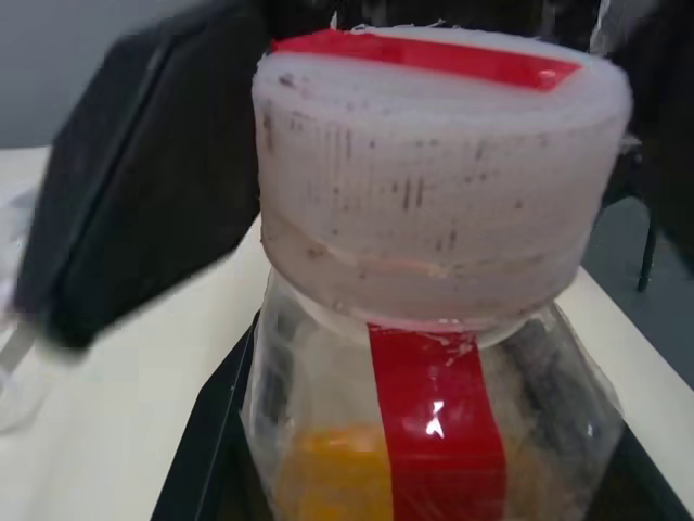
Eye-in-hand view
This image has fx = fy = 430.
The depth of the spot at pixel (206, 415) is 63 mm.
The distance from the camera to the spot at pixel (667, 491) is 58 mm.
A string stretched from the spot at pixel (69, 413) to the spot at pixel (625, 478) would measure 248 mm.
